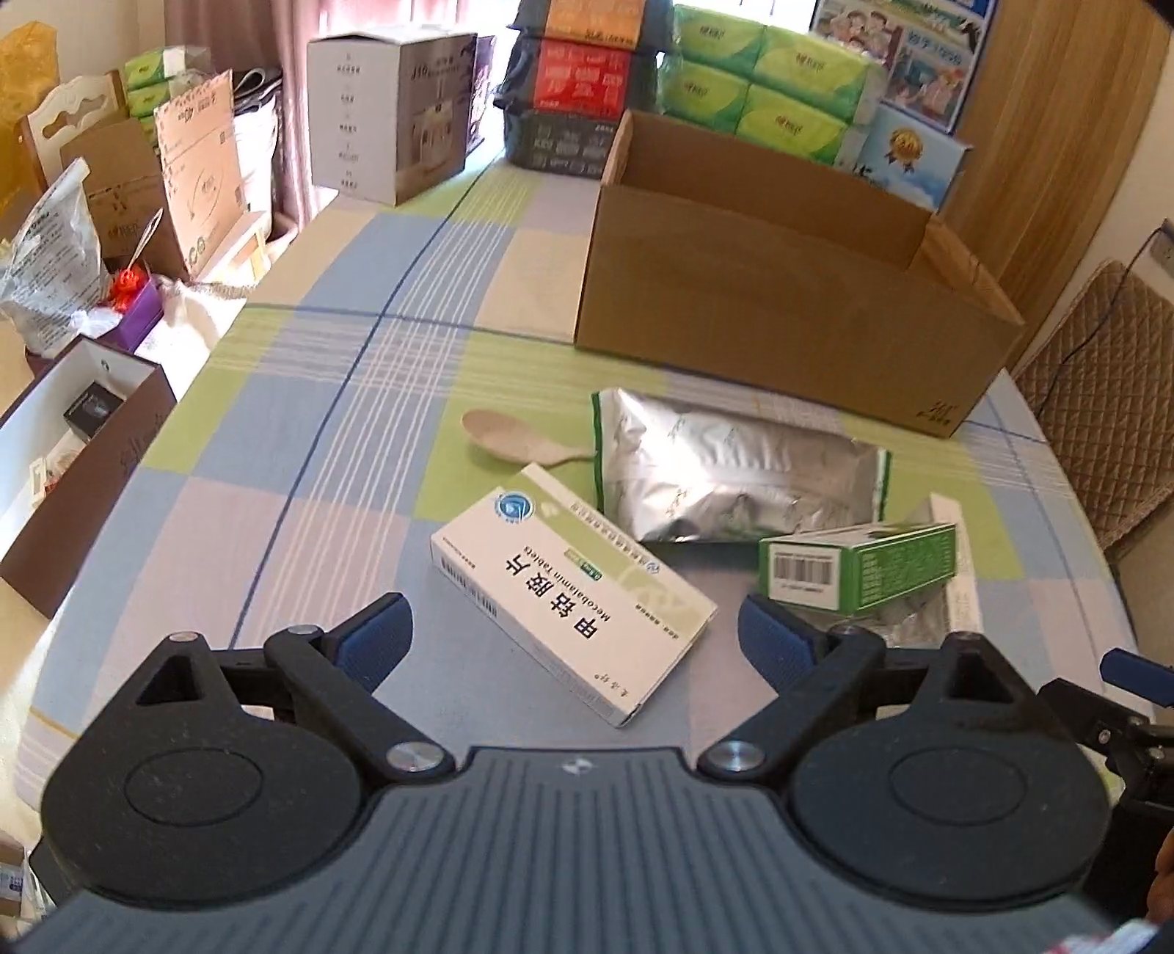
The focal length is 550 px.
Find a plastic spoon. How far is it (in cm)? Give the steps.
Position in the image: (499, 435)
Edge pixels: (461, 420), (565, 461)
Size in the image = sqrt((565 - 461)^2 + (461 - 420)^2) = 112 px
True size: about 6.4 cm
Distance from the camera = focal length * true size / size in the image = 550 * 6.4 / 112 = 31.4 cm
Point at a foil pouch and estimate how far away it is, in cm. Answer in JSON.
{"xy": [679, 472], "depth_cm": 27.0}
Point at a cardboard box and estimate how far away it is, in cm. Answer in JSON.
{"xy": [748, 263], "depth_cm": 31.4}
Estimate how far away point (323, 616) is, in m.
0.234
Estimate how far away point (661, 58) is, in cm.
50.3
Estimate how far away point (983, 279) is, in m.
0.352
